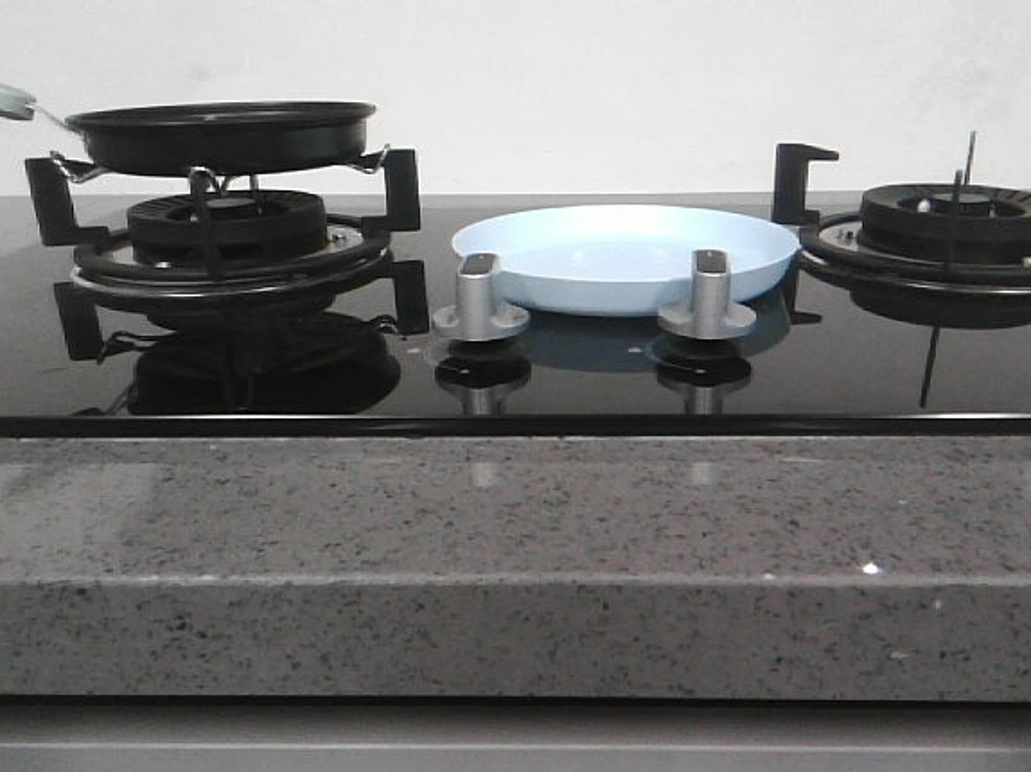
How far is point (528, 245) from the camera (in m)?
0.540
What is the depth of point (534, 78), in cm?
75.4
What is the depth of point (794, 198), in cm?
55.2
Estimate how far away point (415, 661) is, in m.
0.244
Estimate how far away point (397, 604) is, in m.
0.237
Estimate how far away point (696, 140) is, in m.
0.767
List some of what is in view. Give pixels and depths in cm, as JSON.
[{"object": "black frying pan", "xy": [185, 137], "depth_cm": 43.8}, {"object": "wire pan stand", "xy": [69, 169], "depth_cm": 50.3}, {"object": "black glass cooktop", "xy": [825, 356], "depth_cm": 83.5}]
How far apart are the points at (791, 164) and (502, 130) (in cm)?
31.2
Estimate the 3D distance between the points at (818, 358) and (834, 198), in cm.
14.7
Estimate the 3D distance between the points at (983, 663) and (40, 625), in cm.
25.8
